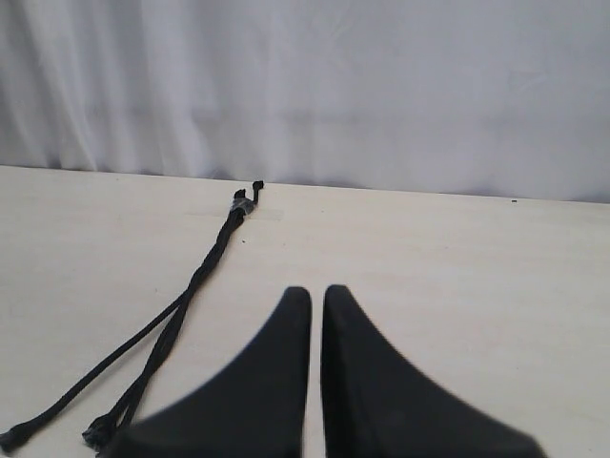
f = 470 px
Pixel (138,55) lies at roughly 74.3cm from the camera.
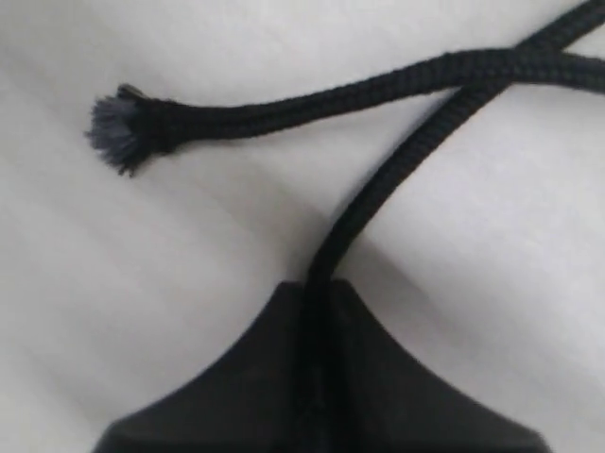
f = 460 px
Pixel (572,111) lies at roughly 11.6cm from the camera.
